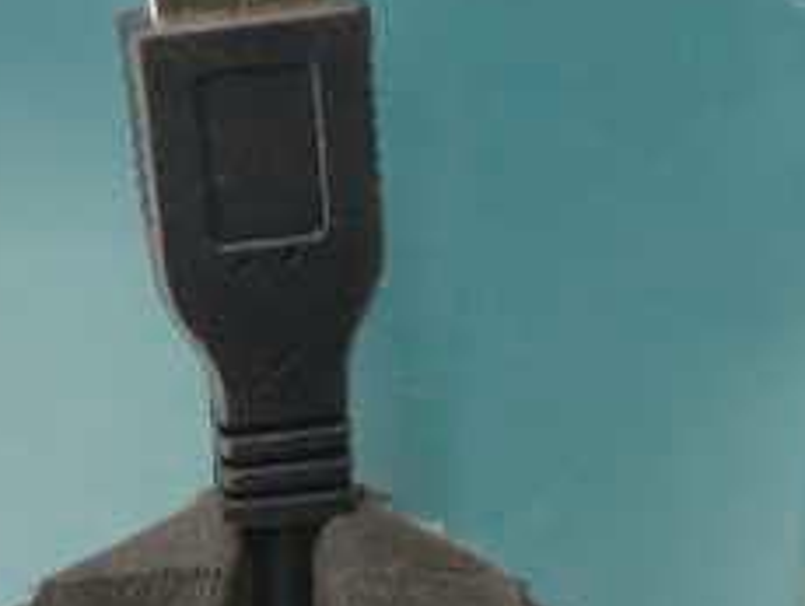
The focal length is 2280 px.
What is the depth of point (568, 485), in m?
0.20
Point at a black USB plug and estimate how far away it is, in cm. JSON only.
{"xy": [246, 54], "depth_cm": 14.4}
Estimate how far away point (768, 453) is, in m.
0.20
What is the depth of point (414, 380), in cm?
19.5
